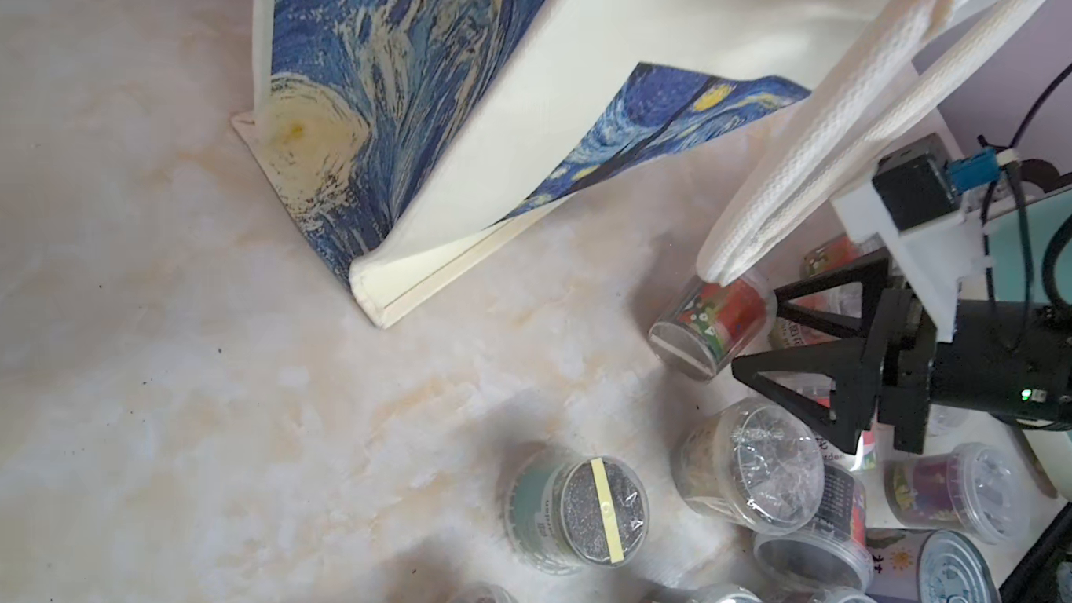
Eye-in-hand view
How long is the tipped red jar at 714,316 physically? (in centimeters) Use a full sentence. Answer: Judging from the image, the tipped red jar at 714,316 is about 9.0 cm long.
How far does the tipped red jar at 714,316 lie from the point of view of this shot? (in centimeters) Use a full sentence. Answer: The range from the camera to the tipped red jar at 714,316 is 35.9 cm.
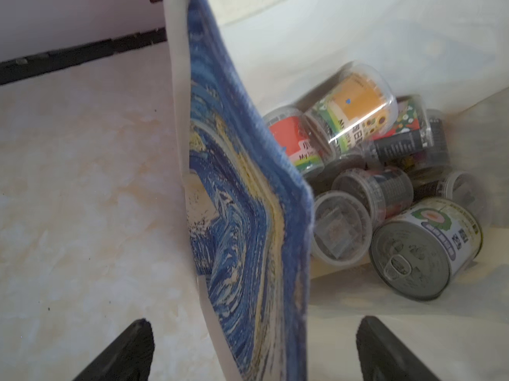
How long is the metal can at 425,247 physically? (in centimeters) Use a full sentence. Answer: Judging from the image, the metal can at 425,247 is about 10.9 cm long.
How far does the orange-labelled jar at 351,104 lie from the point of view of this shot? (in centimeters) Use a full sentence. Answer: The range from the camera to the orange-labelled jar at 351,104 is 22.7 cm.
